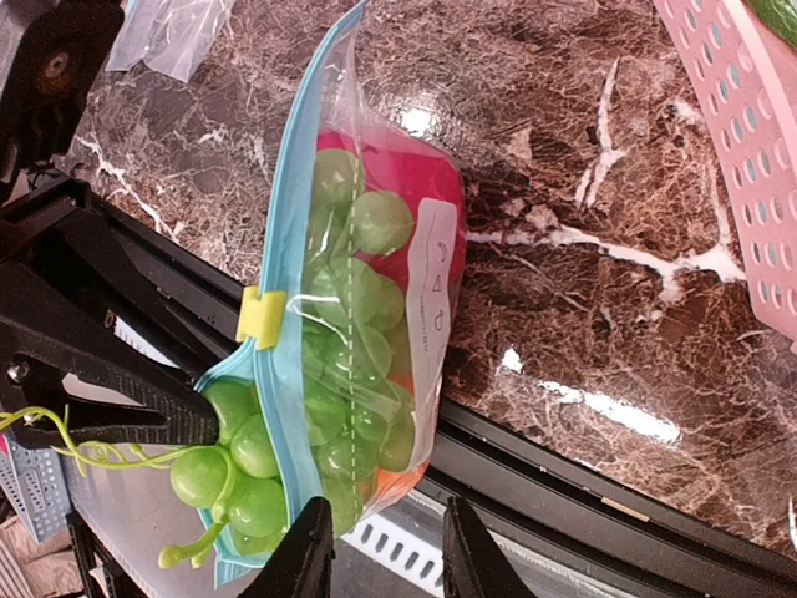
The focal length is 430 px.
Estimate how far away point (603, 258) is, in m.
0.167
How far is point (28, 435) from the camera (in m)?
0.105
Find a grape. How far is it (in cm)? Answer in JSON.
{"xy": [382, 223], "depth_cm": 11.7}
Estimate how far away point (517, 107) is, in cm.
17.5
